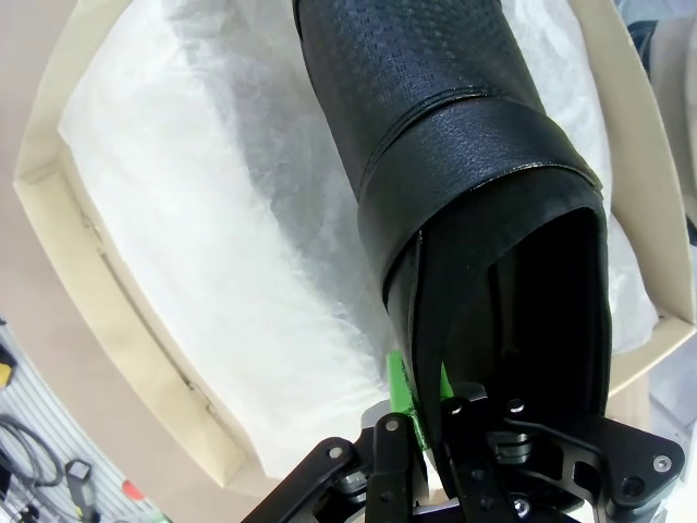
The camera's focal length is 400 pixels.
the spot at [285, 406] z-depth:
25.2 centimetres.
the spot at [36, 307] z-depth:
31.5 centimetres.
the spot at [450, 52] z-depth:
9.6 centimetres.
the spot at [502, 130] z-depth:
8.6 centimetres.
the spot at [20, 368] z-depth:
49.6 centimetres.
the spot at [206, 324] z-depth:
24.7 centimetres.
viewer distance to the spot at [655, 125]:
17.1 centimetres.
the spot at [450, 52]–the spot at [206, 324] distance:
21.7 centimetres.
